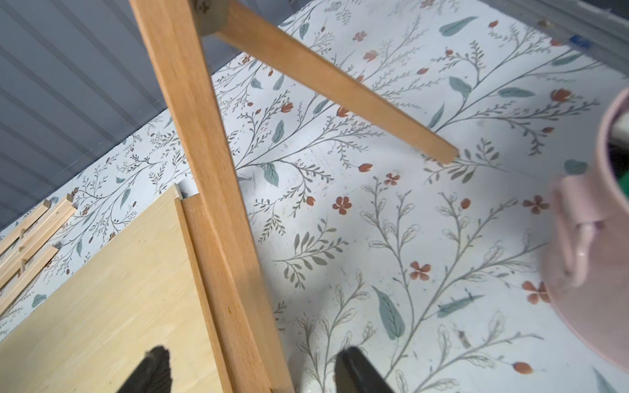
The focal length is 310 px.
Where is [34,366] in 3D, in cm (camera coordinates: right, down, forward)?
(-32.7, 18.7, 30.9)

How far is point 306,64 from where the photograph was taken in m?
0.146

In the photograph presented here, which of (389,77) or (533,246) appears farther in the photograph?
(389,77)

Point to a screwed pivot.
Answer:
(207,3)

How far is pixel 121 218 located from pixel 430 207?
0.381m

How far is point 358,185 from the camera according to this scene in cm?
28.7

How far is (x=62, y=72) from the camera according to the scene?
401 mm

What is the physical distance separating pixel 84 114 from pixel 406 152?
0.504m

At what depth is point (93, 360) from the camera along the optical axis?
0.285m

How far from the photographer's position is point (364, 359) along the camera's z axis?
9.2 cm

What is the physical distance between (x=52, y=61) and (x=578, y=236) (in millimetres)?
578

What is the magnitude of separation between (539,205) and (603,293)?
3.35 inches

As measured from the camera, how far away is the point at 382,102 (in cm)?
18.8

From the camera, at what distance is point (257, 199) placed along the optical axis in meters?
0.320

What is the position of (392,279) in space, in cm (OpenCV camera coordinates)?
(5.4, 5.6, 24.1)

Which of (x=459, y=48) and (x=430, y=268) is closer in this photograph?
(x=430, y=268)

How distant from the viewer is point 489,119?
0.275m

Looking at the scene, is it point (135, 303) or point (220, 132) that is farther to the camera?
point (135, 303)
